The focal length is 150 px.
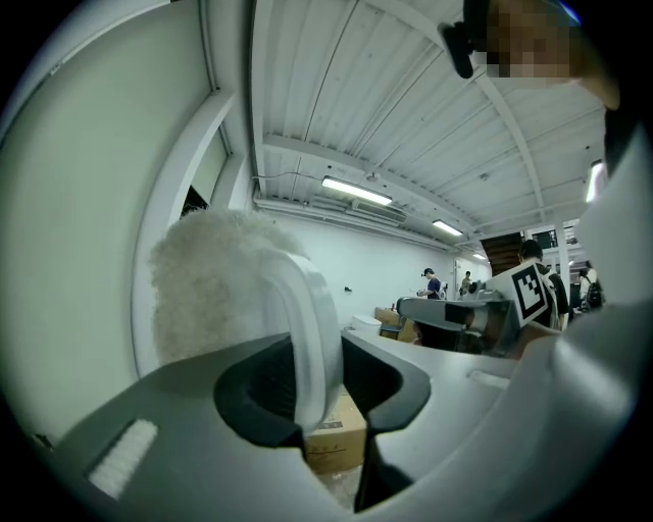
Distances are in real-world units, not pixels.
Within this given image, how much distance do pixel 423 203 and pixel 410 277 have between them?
2211 millimetres

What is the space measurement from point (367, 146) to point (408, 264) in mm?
3487

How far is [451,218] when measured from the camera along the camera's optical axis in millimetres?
3074

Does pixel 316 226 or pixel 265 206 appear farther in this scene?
pixel 316 226

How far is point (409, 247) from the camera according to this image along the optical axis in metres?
4.246

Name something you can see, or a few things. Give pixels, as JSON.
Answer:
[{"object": "white loop handle", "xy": [312, 331]}]

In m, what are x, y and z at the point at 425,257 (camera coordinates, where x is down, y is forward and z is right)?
(-0.062, 4.432, 3.278)

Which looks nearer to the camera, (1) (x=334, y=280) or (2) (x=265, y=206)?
(2) (x=265, y=206)

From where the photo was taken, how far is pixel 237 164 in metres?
1.537

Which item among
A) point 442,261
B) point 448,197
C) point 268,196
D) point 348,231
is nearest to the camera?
point 448,197

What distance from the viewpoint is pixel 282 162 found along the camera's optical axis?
7.054 ft

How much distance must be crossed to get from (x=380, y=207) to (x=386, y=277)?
6.058 ft

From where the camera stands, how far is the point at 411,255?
13.885 feet

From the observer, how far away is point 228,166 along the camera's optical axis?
149.6cm

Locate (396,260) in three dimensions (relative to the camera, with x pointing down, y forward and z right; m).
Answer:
(0.031, 4.011, 1.992)

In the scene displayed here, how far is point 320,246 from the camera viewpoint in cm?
339.9

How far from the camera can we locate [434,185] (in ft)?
7.155

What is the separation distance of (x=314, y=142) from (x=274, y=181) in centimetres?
121.4
